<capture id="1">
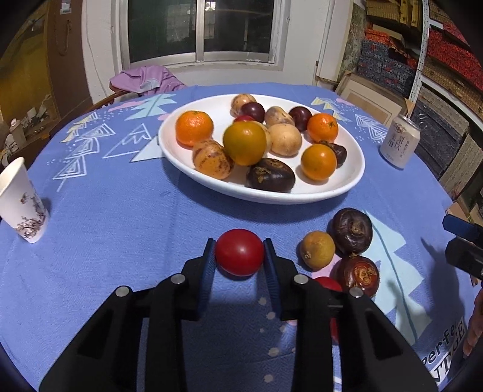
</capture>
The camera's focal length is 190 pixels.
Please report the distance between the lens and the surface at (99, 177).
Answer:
~18.6 cm
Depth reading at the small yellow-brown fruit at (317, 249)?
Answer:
~11.9 cm
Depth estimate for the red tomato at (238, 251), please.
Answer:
~10.4 cm
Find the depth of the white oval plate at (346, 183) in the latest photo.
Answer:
~14.5 cm
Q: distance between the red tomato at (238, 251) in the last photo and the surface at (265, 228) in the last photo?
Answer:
~5.5 cm
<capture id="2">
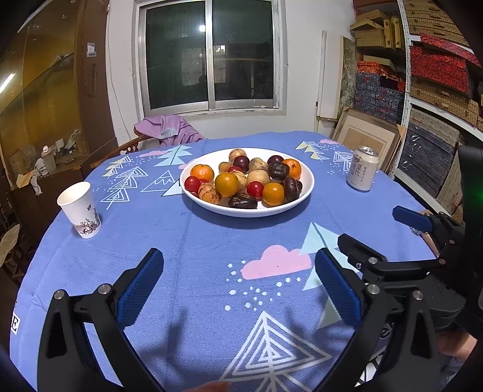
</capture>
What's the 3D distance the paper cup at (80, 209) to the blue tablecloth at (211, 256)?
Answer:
~22.9 cm
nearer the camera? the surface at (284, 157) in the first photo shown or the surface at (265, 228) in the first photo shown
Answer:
The surface at (265, 228) in the first photo shown
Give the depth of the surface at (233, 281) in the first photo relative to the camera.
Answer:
~12.2 cm
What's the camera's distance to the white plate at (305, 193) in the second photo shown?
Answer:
~30.2 cm
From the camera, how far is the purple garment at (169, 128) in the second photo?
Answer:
~100.6 cm
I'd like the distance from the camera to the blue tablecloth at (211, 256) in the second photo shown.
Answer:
~23.4 cm
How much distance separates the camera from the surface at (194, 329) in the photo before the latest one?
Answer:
~9.7 cm
